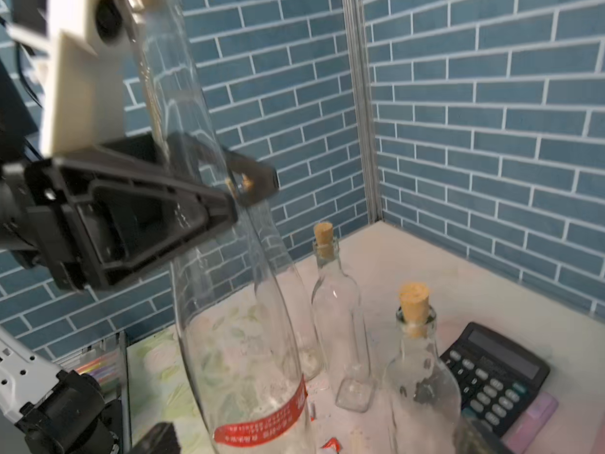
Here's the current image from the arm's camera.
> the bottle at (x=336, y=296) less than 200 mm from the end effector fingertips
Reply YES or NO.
NO
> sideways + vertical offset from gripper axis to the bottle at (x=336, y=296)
right: 34 mm; down: 146 mm
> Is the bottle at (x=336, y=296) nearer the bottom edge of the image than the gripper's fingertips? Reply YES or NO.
NO
